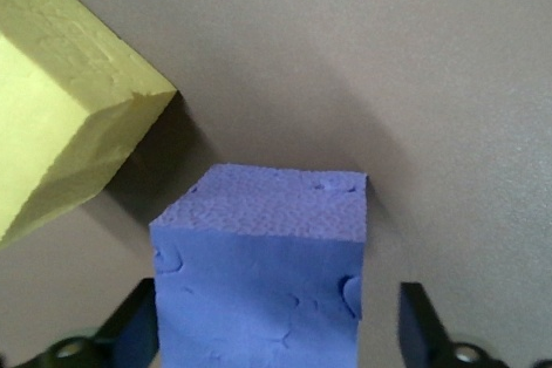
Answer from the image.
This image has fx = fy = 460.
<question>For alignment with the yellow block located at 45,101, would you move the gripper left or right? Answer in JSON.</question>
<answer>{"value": "left"}</answer>
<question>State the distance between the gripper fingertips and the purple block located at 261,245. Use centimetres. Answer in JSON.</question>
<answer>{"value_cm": 5.5}</answer>
